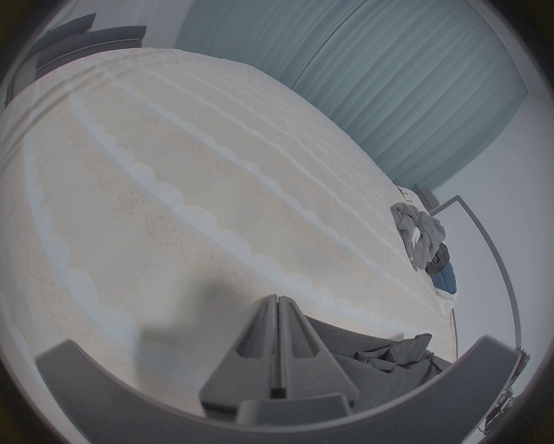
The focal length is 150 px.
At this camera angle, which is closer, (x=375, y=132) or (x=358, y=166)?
(x=358, y=166)

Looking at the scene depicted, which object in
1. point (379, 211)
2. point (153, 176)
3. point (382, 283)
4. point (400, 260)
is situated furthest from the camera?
point (379, 211)

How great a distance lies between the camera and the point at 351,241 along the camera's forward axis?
18.1cm

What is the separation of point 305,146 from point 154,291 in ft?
0.959

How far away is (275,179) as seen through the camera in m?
0.159

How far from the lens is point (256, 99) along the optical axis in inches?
11.43

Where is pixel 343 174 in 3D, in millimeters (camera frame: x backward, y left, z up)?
(-303, -145, 104)

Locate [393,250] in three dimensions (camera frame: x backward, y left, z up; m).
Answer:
(-0.259, -0.239, -0.057)

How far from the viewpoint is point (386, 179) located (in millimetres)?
822

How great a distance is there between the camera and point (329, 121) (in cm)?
77.2

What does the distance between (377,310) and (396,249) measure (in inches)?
7.74

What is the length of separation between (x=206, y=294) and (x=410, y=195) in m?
1.384

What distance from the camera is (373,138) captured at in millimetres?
1099

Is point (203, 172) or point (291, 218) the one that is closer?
point (203, 172)

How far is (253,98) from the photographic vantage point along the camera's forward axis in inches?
11.18

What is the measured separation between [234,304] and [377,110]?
1.565m

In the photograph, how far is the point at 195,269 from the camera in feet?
0.256

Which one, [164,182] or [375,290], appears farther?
[375,290]

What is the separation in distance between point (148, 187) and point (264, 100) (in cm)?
36.9

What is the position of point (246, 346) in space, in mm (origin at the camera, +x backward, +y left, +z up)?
(-50, 13, -51)

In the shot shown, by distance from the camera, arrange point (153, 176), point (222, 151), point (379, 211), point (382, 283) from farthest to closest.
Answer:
point (379, 211)
point (382, 283)
point (222, 151)
point (153, 176)

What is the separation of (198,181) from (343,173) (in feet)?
0.981

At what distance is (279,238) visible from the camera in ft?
0.402
